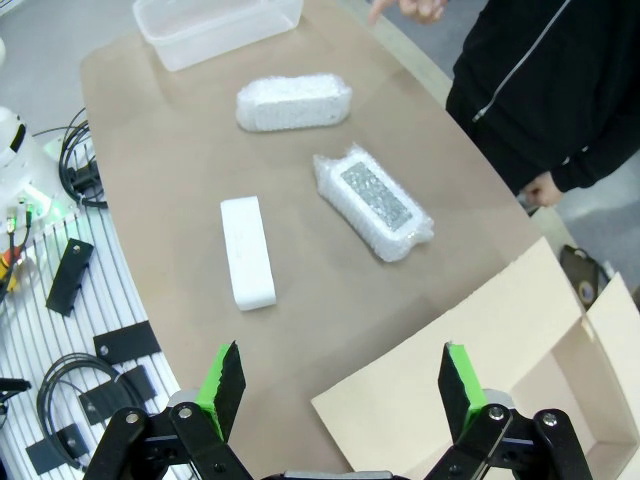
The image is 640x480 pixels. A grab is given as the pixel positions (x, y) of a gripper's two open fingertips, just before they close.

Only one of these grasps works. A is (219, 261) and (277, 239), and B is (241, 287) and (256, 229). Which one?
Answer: A

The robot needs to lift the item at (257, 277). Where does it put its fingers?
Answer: [[222, 259], [274, 249]]

